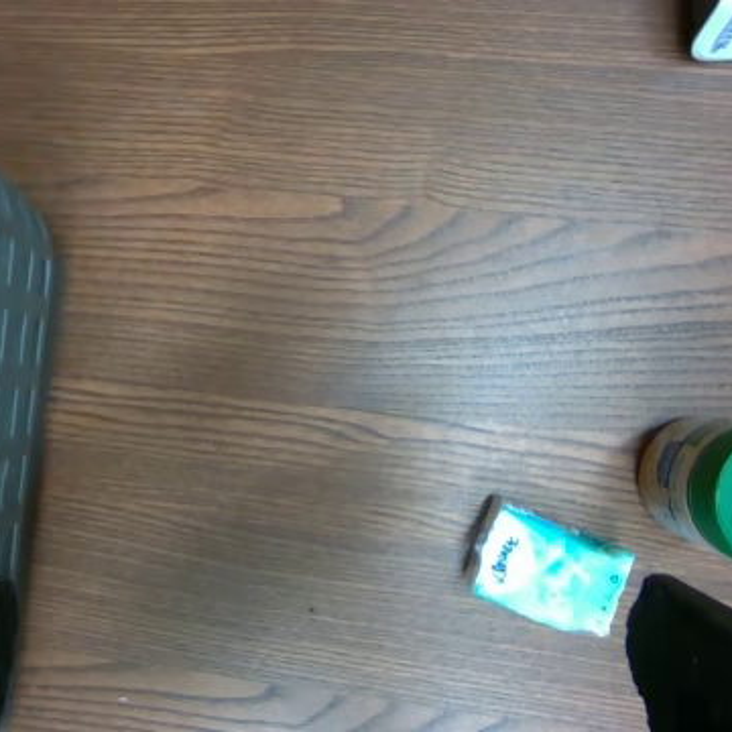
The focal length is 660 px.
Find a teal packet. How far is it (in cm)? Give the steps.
Position in the image: (550, 572)
Edges: (474, 541), (617, 600)
Size in the image = √((617 − 474)² + (600 − 541)²) = 155 px
Physical size ≈ 7.7 cm
Depth = focal length × physical size ÷ size in the image = 660 × 7.7 ÷ 155 = 32.8 cm
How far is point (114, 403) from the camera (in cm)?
39.3
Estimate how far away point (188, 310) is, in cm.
39.1
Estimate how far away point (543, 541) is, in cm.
34.3
